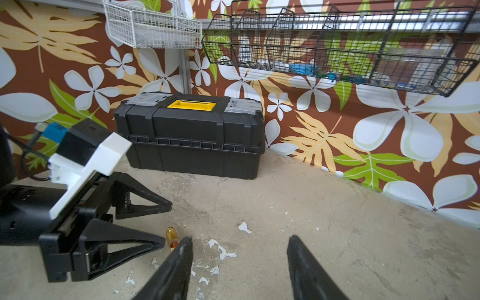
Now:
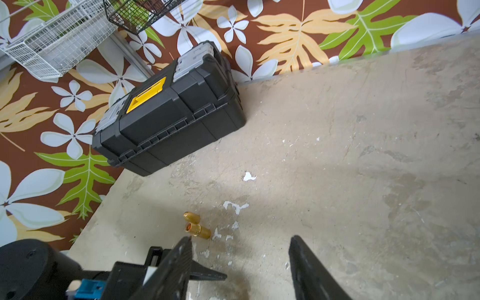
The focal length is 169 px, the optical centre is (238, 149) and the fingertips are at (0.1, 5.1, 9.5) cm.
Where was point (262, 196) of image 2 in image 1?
[252, 254]
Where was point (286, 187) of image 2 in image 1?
[279, 257]
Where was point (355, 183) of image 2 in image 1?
[345, 288]
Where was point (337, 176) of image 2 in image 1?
[329, 272]
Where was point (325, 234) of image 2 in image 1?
out of view
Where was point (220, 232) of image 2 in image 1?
[195, 270]
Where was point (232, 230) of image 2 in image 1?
[210, 274]
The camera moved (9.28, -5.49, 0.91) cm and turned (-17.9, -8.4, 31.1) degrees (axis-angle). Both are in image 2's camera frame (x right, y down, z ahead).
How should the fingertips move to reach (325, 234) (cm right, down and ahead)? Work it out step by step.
In image 1: out of view, so can't triangulate
Depth by eye ≈ 25.7 cm
Right of the camera ≈ 13.2 cm
Down from the camera ≈ 12.1 cm
Offset = (right, down, depth) − fingertips = (13.2, 12.1, 25.7) − (0.1, 5.1, 9.5) = (13.1, 7.0, 16.2) cm
Between the fingers? no
